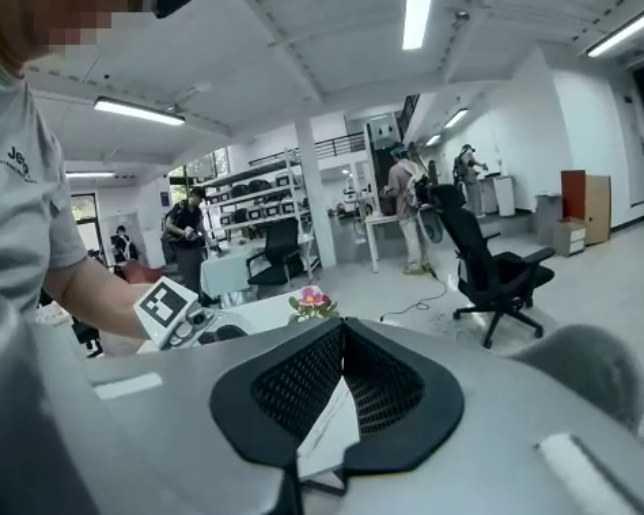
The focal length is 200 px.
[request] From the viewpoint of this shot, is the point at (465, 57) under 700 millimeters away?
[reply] no
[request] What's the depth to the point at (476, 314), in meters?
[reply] 1.45 meters, roughly.
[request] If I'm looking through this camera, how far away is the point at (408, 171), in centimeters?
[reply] Approximately 205 centimeters.
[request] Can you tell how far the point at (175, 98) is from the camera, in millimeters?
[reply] 2002 millimeters, roughly.
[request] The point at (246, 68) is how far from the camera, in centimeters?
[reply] The camera is 179 centimeters from the point at (246, 68).
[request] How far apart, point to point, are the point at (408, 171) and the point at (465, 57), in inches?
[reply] I get 84 inches.
